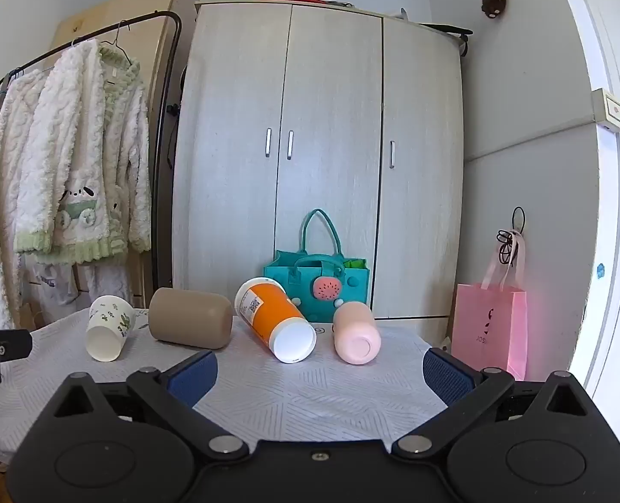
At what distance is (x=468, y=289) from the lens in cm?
92.5

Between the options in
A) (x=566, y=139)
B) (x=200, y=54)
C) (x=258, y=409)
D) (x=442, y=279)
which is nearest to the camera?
(x=258, y=409)

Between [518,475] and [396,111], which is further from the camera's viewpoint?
[396,111]

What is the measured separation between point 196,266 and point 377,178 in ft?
2.248

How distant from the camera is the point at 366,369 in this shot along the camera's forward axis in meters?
0.378

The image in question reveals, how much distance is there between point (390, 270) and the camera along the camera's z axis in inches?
44.02

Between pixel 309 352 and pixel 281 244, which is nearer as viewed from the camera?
pixel 309 352

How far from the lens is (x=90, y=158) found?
0.662 m

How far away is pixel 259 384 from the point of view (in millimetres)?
323

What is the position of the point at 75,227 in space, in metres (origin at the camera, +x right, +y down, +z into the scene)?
(-0.600, -0.075, 0.655)

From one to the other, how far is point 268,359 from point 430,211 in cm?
92.6

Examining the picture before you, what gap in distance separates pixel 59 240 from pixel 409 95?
1216 mm

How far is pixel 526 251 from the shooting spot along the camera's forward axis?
0.763 m

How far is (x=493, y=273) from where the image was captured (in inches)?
34.00

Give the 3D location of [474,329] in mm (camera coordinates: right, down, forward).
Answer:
(512, 236, 880)

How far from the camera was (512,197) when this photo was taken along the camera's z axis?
0.844 meters

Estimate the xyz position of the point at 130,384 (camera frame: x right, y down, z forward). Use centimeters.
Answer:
(-5.0, 3.5, 7.2)

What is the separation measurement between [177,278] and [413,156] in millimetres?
931

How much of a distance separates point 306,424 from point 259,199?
0.854 metres

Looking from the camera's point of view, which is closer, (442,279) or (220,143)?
(220,143)

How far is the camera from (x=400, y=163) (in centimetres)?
107.8

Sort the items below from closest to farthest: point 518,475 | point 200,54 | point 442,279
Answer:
point 518,475
point 200,54
point 442,279

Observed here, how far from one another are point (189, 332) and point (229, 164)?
0.743m
